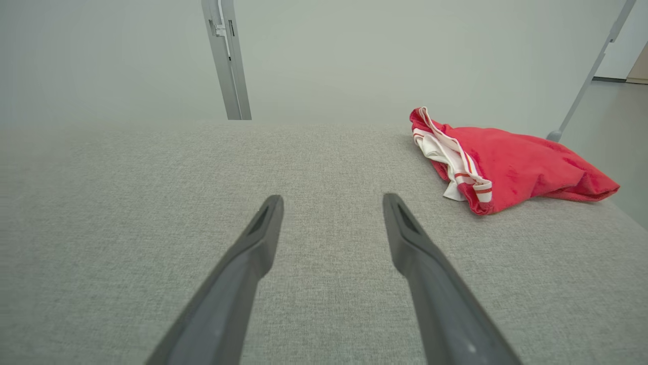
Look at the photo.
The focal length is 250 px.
### Would you say the point at (71, 23) is behind the point at (329, 215), depth-wise, from the camera's view? Return a boolean.
true

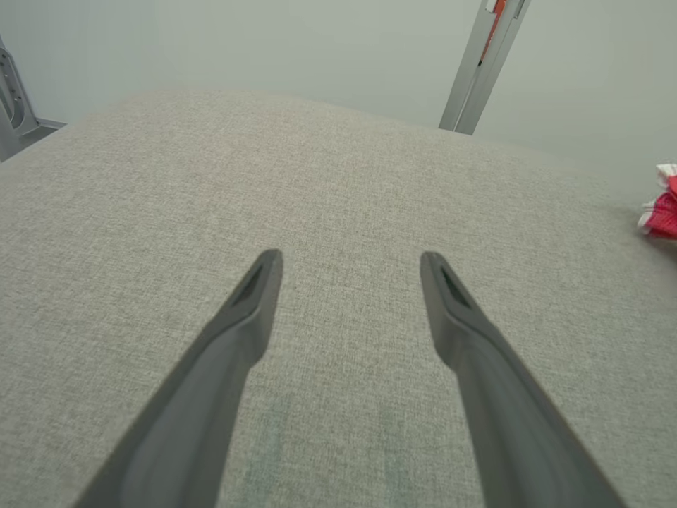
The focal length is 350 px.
### Would you say the point at (517, 95) is behind the point at (651, 392), depth-wise, from the camera's view? Return a boolean.
true

